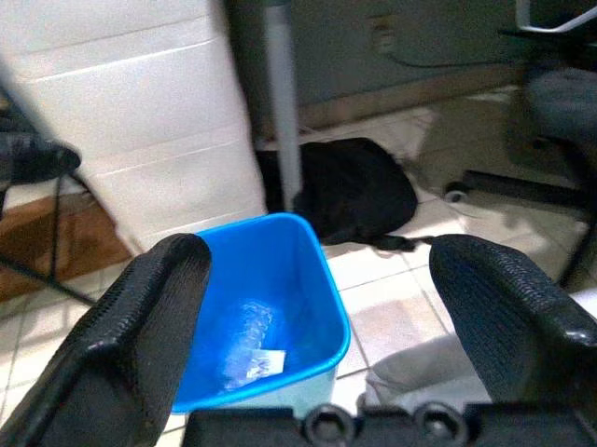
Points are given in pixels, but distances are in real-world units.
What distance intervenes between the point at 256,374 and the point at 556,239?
812 mm

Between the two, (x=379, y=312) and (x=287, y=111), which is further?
(x=379, y=312)

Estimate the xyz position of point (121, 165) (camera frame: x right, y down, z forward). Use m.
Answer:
(-0.297, -0.091, 0.636)

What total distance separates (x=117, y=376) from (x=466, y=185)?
1121 mm

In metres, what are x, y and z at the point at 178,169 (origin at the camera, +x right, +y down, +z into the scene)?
(-0.214, -0.089, 0.676)

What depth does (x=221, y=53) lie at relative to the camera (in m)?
0.56

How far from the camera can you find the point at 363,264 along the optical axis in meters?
0.99

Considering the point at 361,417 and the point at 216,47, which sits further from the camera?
the point at 216,47

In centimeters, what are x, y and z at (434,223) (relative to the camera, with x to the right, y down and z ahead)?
(37.3, 0.9, 105.3)

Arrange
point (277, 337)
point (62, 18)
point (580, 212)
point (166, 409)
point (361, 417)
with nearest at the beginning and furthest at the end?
point (361, 417), point (166, 409), point (62, 18), point (277, 337), point (580, 212)

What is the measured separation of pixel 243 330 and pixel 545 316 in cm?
76.3

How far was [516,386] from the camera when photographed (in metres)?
0.07

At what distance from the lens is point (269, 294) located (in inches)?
31.11

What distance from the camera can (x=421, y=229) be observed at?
104.1 cm

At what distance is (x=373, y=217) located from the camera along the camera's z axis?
3.249 ft

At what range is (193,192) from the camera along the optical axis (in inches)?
28.58

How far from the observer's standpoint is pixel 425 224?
41.40 inches

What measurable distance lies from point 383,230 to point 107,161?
0.67 metres

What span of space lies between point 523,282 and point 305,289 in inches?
26.70

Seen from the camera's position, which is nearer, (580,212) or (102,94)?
(102,94)

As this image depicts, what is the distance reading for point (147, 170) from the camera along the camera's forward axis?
0.66 meters

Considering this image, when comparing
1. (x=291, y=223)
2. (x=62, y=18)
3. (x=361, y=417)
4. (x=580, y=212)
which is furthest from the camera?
(x=580, y=212)

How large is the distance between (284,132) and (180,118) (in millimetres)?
186
